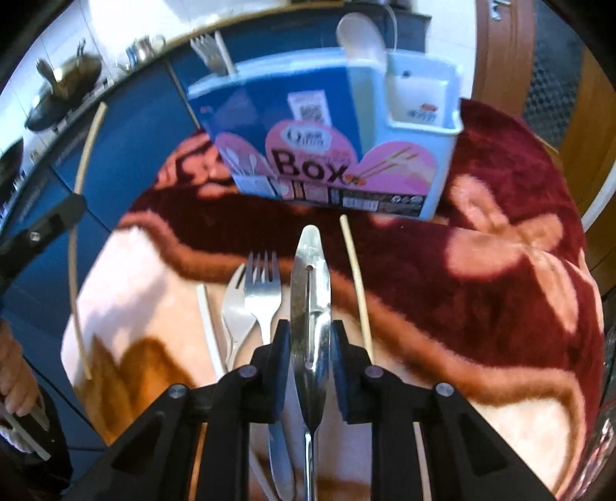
Query: For this image, determine the depth of the surface at (487, 306).
Result: 4.6 in
Query: From the camera's viewpoint, is the surface at (472, 367) closer in than the surface at (453, 273)?
Result: yep
Query: How far away from the viewer does the surface at (171, 262) sit?
Result: 7.3 in
